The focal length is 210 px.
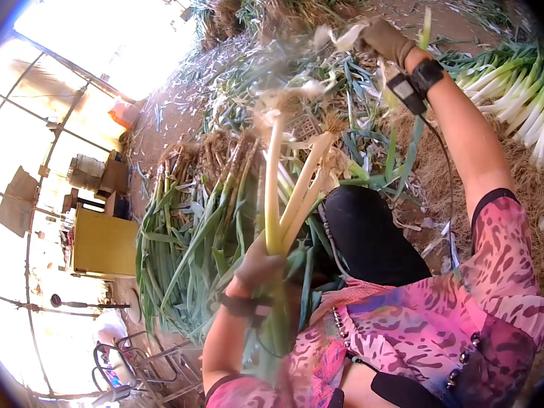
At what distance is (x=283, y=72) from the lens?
1295 mm

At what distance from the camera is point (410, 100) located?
0.24m

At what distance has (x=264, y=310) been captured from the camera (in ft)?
1.21

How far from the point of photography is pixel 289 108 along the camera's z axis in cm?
113.0

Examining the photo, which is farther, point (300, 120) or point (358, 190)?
point (300, 120)

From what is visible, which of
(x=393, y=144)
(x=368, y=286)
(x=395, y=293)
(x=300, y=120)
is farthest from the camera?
(x=300, y=120)

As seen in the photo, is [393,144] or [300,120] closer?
[393,144]

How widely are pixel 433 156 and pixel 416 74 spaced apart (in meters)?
0.66

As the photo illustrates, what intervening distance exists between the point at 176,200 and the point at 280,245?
761 mm

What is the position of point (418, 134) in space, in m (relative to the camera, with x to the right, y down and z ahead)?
(0.435, -0.208, 0.485)

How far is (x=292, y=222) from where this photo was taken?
17.34 inches

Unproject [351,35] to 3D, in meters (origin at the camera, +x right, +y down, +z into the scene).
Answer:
(0.131, -0.286, 0.249)

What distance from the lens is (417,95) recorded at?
0.729 feet

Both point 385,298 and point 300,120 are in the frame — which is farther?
point 300,120

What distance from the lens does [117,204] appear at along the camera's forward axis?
85.71 inches

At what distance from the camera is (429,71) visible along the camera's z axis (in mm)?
183

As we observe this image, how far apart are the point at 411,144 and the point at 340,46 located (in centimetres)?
41.0

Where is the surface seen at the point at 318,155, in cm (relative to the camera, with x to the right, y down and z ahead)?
(9.9, -10.5, 43.3)

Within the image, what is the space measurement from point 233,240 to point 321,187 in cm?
44.8

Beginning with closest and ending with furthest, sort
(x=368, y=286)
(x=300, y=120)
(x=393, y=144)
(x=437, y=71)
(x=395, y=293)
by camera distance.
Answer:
(x=437, y=71) < (x=395, y=293) < (x=368, y=286) < (x=393, y=144) < (x=300, y=120)

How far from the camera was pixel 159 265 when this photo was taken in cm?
81.8

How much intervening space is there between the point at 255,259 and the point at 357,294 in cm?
25.2

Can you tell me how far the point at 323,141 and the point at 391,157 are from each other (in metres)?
0.26
